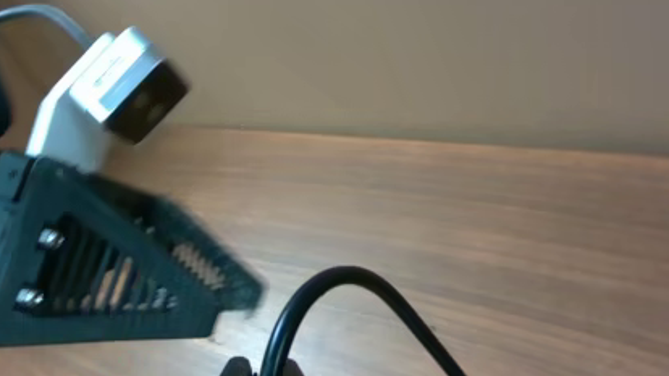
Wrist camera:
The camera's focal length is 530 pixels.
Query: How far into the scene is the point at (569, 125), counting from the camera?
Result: about 64.1 centimeters
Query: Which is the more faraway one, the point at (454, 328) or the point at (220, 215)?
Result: the point at (220, 215)
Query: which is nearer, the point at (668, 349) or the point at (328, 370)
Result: the point at (668, 349)
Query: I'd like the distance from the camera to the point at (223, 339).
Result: about 61.6 centimeters
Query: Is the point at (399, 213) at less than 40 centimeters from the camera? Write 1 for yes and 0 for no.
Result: 0
